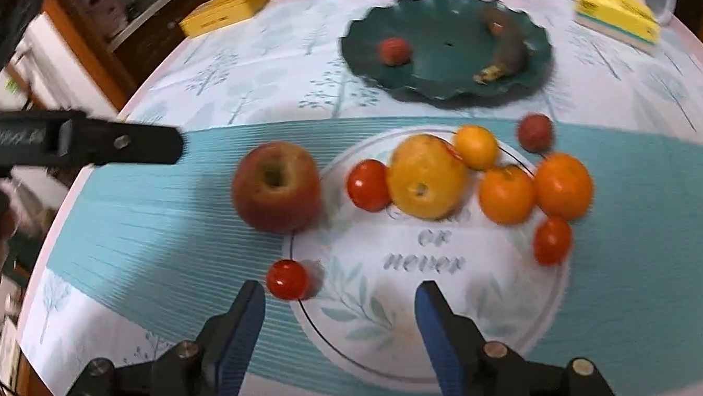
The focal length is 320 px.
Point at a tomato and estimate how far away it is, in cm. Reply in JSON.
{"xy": [287, 280], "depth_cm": 19.5}
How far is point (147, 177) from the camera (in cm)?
33.8
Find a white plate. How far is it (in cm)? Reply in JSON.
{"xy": [390, 288], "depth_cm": 19.8}
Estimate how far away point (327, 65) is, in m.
0.362
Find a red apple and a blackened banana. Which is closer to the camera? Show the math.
Red apple: at (277, 186), depth ≈ 20.5 cm
Blackened banana: at (503, 56), depth ≈ 25.9 cm
Comparison: 20.5 < 25.9
Closer: red apple
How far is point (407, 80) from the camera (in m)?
0.298
